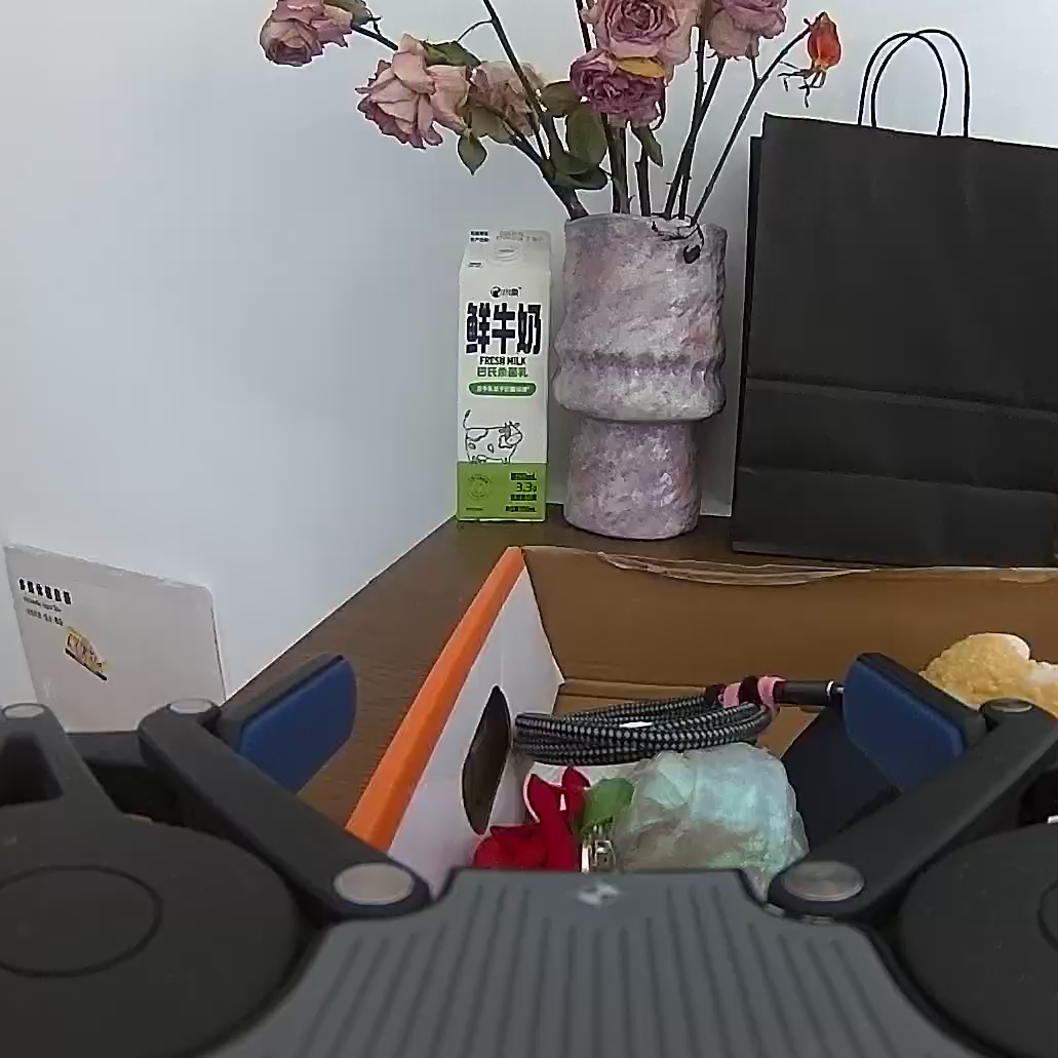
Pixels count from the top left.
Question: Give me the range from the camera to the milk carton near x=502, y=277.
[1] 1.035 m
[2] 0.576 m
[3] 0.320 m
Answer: [2] 0.576 m

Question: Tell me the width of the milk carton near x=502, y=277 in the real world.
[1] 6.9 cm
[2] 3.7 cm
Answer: [1] 6.9 cm

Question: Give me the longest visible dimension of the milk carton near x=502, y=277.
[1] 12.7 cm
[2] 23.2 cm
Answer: [2] 23.2 cm

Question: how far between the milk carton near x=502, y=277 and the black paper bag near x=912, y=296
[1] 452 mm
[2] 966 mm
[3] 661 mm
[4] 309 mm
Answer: [4] 309 mm

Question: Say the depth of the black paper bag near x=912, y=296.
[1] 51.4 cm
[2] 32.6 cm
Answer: [1] 51.4 cm

